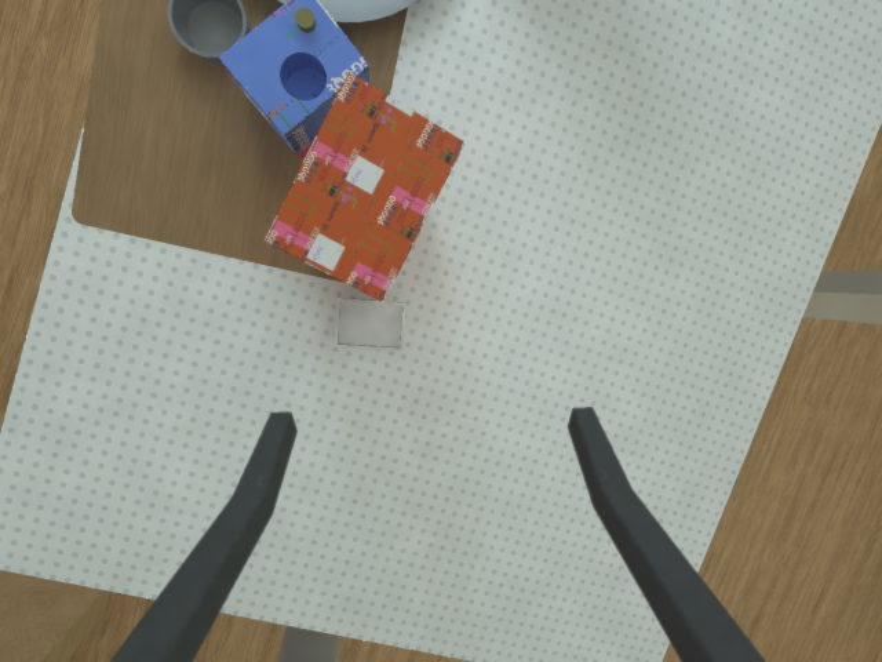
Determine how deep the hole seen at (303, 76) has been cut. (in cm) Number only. 3
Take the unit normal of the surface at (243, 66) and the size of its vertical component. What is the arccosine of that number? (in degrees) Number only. 0
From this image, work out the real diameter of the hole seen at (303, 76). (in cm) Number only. 4
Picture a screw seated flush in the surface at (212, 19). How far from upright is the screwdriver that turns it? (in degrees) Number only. 0
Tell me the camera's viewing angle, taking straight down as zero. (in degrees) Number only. 11
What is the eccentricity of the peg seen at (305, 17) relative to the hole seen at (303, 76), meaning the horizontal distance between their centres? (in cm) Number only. 4
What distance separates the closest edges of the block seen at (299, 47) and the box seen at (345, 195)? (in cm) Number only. 4
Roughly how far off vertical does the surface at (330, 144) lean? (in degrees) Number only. 90
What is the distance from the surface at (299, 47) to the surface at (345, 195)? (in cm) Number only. 20
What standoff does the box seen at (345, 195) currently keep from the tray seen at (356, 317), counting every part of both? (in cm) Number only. 1
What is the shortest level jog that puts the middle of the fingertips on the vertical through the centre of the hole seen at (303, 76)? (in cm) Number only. 23
